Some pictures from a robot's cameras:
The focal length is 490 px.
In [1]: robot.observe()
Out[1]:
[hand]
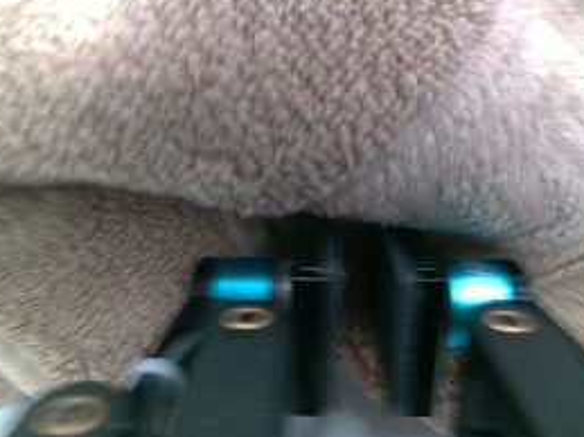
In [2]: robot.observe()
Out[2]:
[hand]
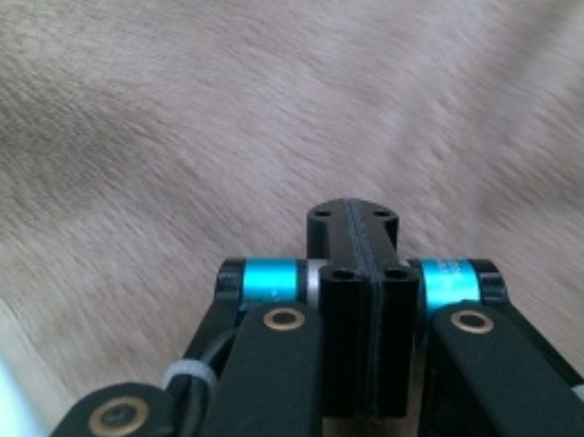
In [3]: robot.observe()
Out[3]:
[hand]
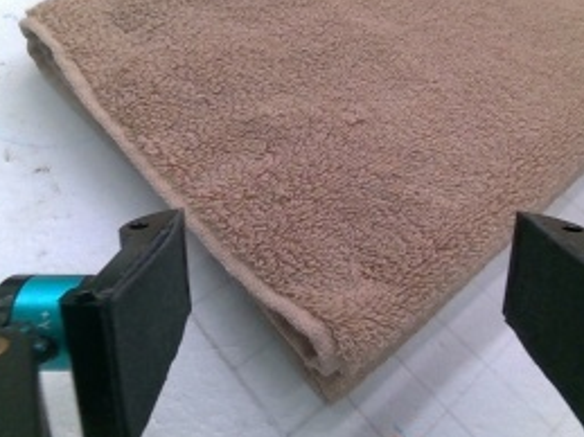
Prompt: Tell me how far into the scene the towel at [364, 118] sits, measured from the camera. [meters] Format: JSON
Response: {"estimate_m": 0.171}

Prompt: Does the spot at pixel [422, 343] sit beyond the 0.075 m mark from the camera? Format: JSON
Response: {"estimate": true}

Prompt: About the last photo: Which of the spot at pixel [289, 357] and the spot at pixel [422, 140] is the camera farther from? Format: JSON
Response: {"estimate": "spot at pixel [422, 140]"}

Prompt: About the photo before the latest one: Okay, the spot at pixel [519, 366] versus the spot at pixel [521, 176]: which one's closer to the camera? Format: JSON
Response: {"estimate": "spot at pixel [519, 366]"}

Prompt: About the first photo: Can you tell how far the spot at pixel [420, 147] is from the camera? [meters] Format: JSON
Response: {"estimate_m": 0.075}

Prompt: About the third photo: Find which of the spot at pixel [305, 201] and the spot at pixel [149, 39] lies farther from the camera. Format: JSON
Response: {"estimate": "spot at pixel [149, 39]"}

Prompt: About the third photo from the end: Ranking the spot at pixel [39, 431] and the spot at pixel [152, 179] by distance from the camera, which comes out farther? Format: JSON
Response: {"estimate": "spot at pixel [152, 179]"}

